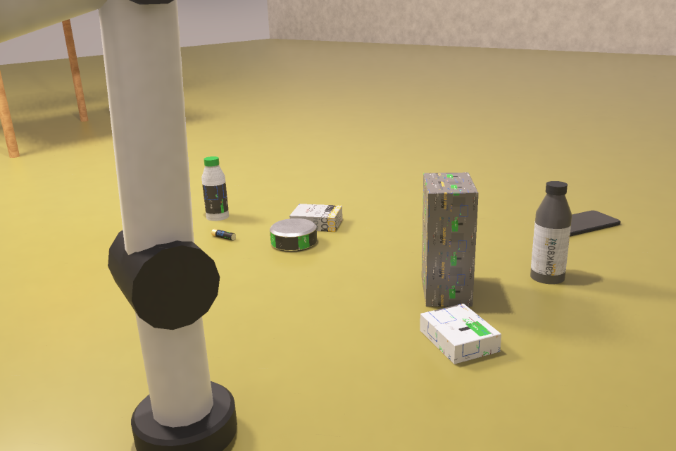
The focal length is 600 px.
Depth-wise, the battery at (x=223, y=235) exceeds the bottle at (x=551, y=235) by 9.3 inches.
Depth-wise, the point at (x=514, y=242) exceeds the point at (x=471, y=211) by 10.4 inches.
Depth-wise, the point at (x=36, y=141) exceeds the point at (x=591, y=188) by 25.7 inches.
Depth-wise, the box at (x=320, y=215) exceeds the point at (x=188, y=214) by 24.2 inches.
